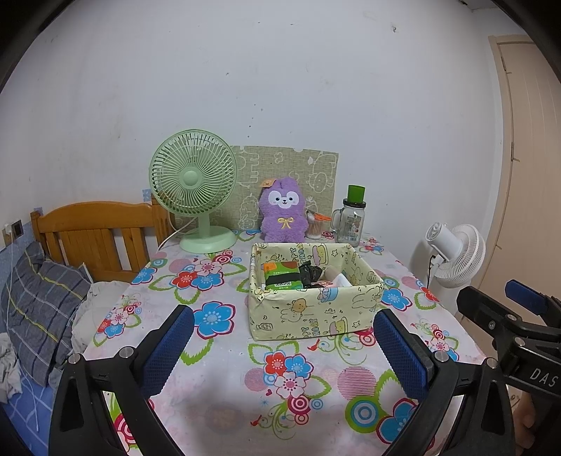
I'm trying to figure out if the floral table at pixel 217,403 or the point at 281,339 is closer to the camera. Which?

The floral table at pixel 217,403.

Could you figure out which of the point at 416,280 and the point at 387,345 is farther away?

The point at 416,280.

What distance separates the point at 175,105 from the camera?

0.542 m.

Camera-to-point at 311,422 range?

0.191 m.

